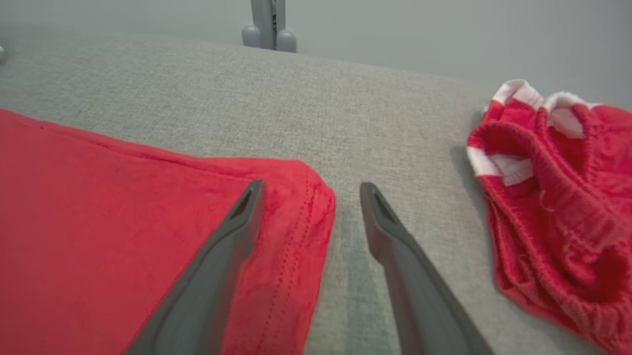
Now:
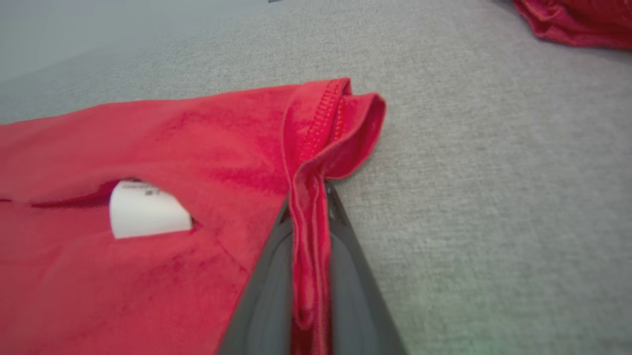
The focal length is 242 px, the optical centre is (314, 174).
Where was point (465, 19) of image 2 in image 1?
[429, 216]
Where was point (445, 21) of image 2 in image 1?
[407, 211]
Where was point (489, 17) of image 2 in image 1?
[455, 221]
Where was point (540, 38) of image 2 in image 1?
[500, 291]
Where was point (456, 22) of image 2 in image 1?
[419, 218]
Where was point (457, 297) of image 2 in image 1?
out of view
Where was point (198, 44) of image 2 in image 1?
[106, 112]
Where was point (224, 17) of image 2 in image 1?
[164, 65]
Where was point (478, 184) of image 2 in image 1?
out of view
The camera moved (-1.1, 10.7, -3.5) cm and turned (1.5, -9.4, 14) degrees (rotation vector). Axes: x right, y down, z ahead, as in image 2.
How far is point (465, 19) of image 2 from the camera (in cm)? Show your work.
Match in image 1: (429, 216)
Lens distortion: small
With the camera's turn undone = (429, 216) rotated by (-1.5, 9.4, -14) degrees = (491, 190)
Parallax in y = 190 - 19 = 171 px
Pixels from centre = 190 - 174 = 16 px
Depth = (focal length * move down - pixels from centre * move ahead) / parallax = (242 * 10.7 - 16 * (-3.5)) / 171 = (2589.4 - (-56)) / 171 = 2645.4 / 171 = 15.5 cm
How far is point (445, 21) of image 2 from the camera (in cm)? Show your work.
Match in image 1: (407, 211)
Lens distortion: small
With the camera's turn undone = (407, 211) rotated by (-1.5, 9.4, -14) degrees = (464, 190)
Parallax in y = 190 - 21 = 169 px
Pixels from centre = 190 - 174 = 16 px
Depth = (focal length * move down - pixels from centre * move ahead) / parallax = (242 * 10.7 - 16 * (-3.5)) / 169 = (2589.4 - (-56)) / 169 = 2645.4 / 169 = 15.7 cm
